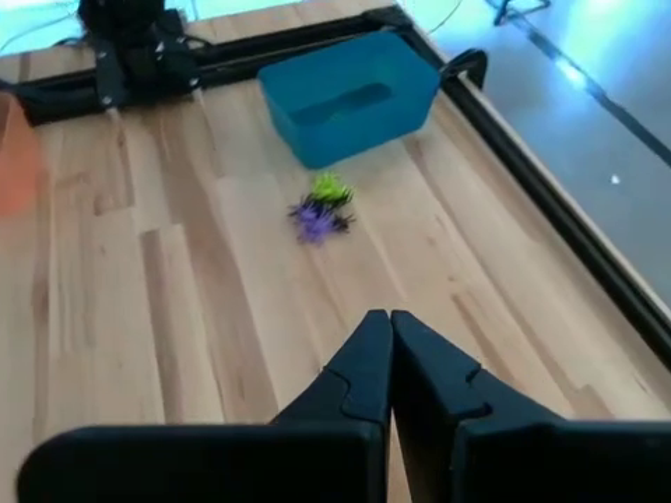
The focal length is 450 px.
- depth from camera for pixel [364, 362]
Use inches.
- 3.0 inches
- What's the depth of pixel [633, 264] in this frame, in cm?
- 147.3 centimeters
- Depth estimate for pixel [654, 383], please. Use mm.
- 369 millimeters
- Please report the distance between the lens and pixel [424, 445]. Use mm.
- 74 millimeters
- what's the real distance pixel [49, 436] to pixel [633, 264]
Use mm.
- 1656 millimeters
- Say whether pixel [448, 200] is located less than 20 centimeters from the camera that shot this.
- nope
